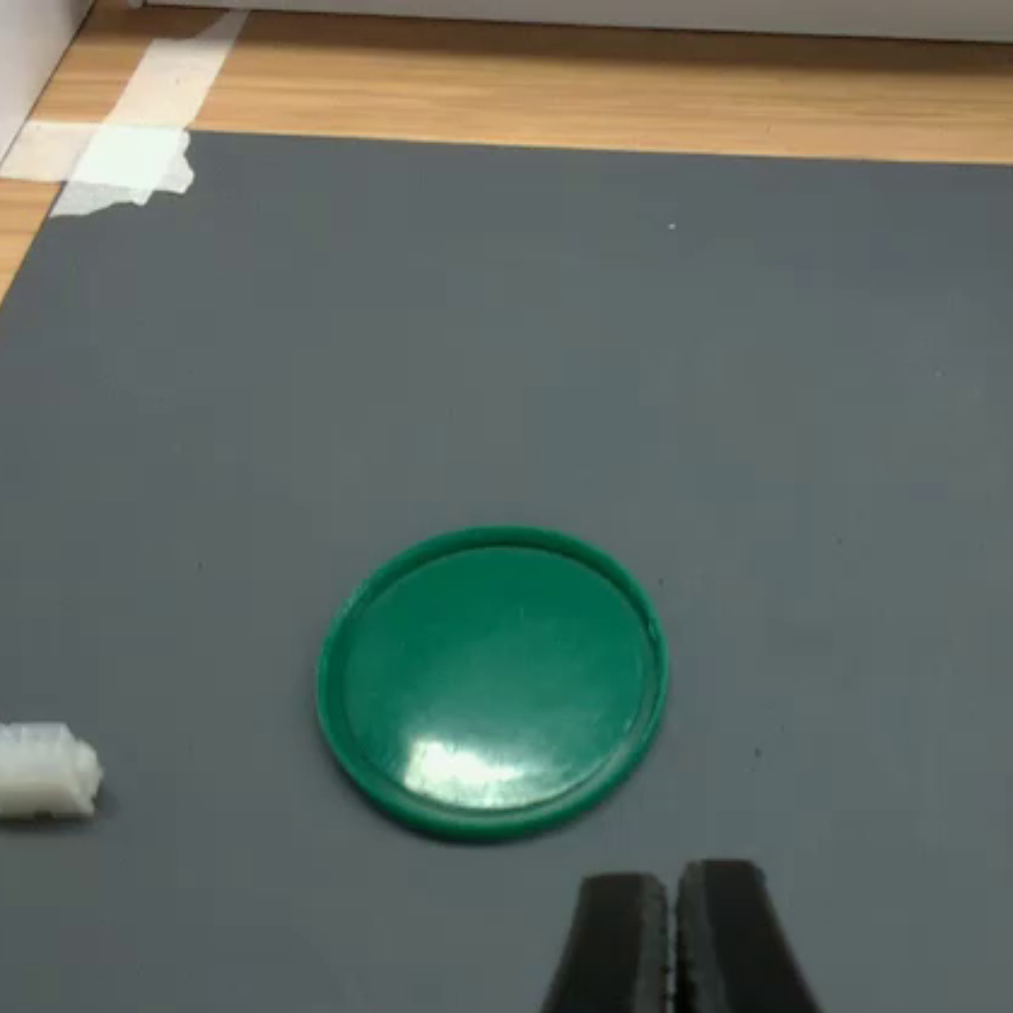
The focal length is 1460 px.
Question: Guess how far the terminal is from the lens. [cm]
Answer: 33.3cm

Question: Can I get the width of the lid in cm?
Answer: 8.5cm

Question: Let me know the depth of the lid. [cm]
Answer: 35.8cm

